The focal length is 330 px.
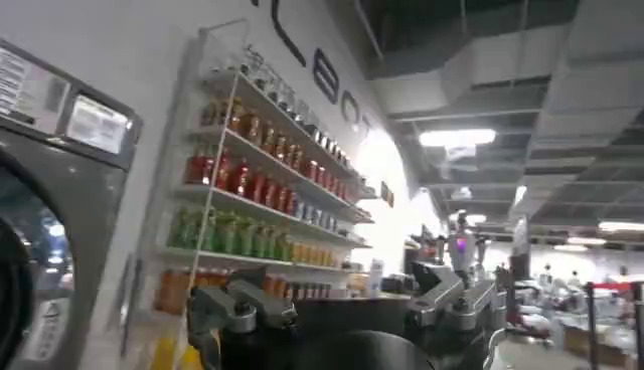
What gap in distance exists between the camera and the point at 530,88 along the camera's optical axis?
16.954 ft

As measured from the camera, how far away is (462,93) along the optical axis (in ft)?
17.466

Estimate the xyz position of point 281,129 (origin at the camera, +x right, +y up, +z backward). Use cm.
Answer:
(-32.3, 45.2, -241.4)

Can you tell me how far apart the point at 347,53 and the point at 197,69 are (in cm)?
270.4

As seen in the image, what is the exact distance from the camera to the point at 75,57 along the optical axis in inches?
56.18

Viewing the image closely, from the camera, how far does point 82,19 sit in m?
1.443

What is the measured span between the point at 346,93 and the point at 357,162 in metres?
0.964

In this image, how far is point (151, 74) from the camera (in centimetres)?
174.9

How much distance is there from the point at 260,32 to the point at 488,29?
322.0 cm

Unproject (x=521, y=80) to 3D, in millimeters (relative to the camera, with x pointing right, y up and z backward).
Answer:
(3029, 1711, -5109)

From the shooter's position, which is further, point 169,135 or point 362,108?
point 362,108

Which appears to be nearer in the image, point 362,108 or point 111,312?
point 111,312

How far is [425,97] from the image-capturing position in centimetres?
517.7

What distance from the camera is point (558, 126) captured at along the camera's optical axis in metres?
5.249

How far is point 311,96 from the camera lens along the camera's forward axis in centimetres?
333.3

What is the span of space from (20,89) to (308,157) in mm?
2401

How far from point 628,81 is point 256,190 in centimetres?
475.5

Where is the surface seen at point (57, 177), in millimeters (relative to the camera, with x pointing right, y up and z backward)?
(-492, 26, -605)

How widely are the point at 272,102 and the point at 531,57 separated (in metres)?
4.147

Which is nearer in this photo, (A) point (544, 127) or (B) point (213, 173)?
(B) point (213, 173)

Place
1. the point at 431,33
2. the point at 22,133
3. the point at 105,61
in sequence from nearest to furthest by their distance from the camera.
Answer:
the point at 22,133 < the point at 105,61 < the point at 431,33

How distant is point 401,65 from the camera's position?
15.544ft

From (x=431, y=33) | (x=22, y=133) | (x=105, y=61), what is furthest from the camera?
(x=431, y=33)
